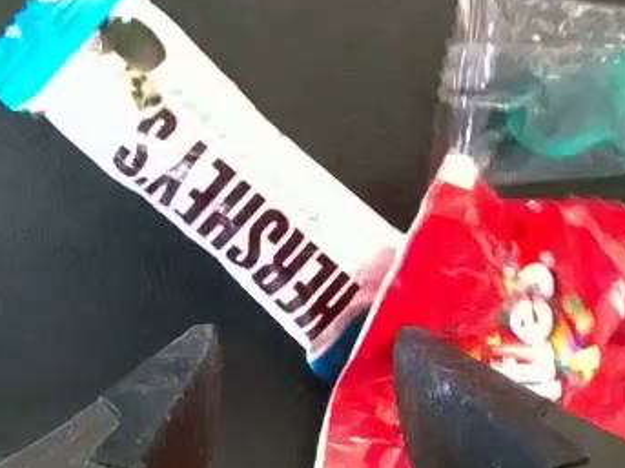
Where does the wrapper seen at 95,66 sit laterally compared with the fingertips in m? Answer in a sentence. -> The left/right gap between the gripper fingers and the wrapper seen at 95,66 measures 0.039 metres to the left.
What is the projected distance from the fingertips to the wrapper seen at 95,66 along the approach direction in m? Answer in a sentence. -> Looking down the gripper's axis, the fingertips are behind the wrapper seen at 95,66 by 0.013 metres.
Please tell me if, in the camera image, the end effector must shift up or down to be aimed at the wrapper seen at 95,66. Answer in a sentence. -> In this camera frame, the fingers aim at the wrapper seen at 95,66 once they move up.
